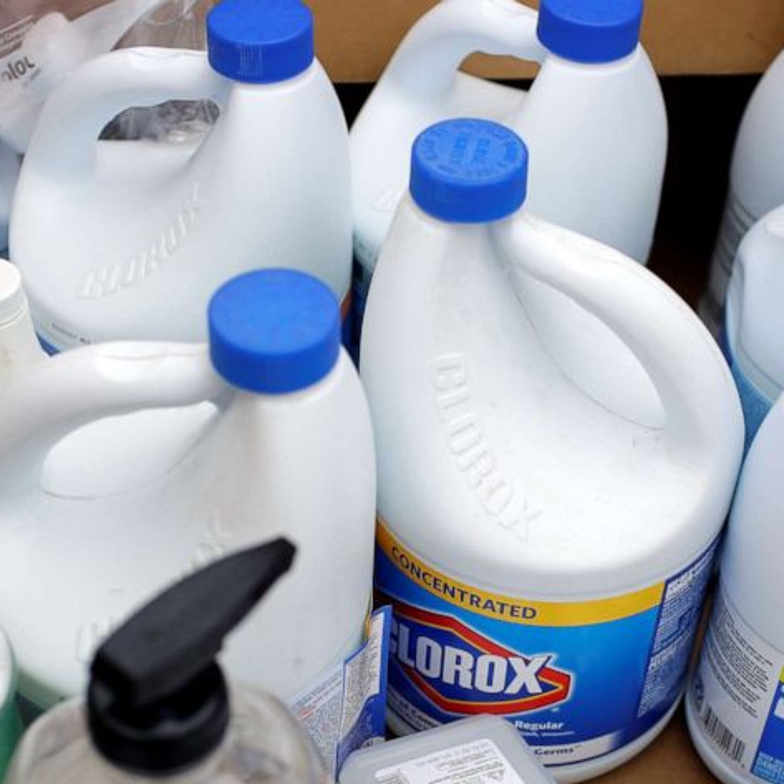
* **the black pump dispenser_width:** 3.9 cm
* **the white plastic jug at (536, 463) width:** 15.2 cm
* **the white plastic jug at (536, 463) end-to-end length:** 27.6 cm
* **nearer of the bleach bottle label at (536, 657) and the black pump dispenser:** the black pump dispenser
